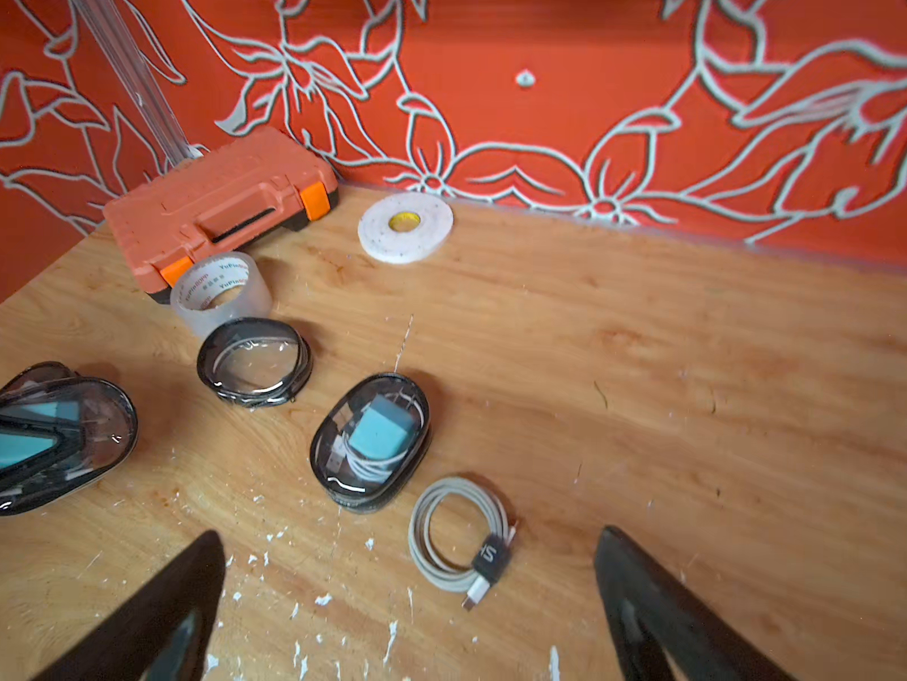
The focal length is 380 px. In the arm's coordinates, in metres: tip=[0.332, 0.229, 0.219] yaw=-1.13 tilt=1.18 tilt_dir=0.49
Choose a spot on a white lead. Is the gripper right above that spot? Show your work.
White lead: at (368, 469)
Spot straight below the gripper: (450, 632)
Error right in the image: about -0.055 m
Error up in the image: about 0.091 m
Image right, in the arm's axes = (cos(yaw), sin(yaw)) = (cos(-1.13), sin(-1.13)) = (0.427, -0.904)
Image up, in the arm's axes = (-sin(yaw), cos(yaw)) = (0.904, 0.427)
Move = error right * image right + error up * image up = -0.055 * (0.427, -0.904) + 0.091 * (0.904, 0.427) = (0.059, 0.089) m
Goal = tip + move = (0.332, 0.229) + (0.059, 0.089) = (0.391, 0.318) m
Distance to move = sqrt(0.059^2 + 0.089^2) = 0.107 m
Lined up (within 0.02 m)? 0.107 >= 0.02, so no
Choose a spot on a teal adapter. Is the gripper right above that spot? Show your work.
Teal adapter: at (55, 410)
Spot straight below the gripper: (450, 632)
Error right in the image: about -0.268 m
Error up in the image: about 0.111 m
Image right, in the arm's axes = (cos(yaw), sin(yaw)) = (cos(-1.13), sin(-1.13)) = (0.427, -0.904)
Image up, in the arm's axes = (-sin(yaw), cos(yaw)) = (0.904, 0.427)
Move = error right * image right + error up * image up = -0.268 * (0.427, -0.904) + 0.111 * (0.904, 0.427) = (-0.014, 0.290) m
Goal = tip + move = (0.332, 0.229) + (-0.014, 0.290) = (0.318, 0.519) m
Distance to move = sqrt((-0.014)^2 + 0.290^2) = 0.290 m
Lined up (within 0.02 m)? 0.290 >= 0.02, so no
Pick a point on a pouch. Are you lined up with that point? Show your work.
Pouch: at (111, 421)
Spot straight below the gripper: (450, 632)
Error right in the image: about -0.248 m
Error up in the image: about 0.116 m
Image right, in the arm's axes = (cos(yaw), sin(yaw)) = (cos(-1.13), sin(-1.13)) = (0.427, -0.904)
Image up, in the arm's axes = (-sin(yaw), cos(yaw)) = (0.904, 0.427)
Move = error right * image right + error up * image up = -0.248 * (0.427, -0.904) + 0.116 * (0.904, 0.427) = (-0.001, 0.274) m
Goal = tip + move = (0.332, 0.229) + (-0.001, 0.274) = (0.331, 0.503) m
Distance to move = sqrt((-0.001)^2 + 0.274^2) = 0.274 m
Lined up (within 0.02 m)? 0.274 >= 0.02, so no
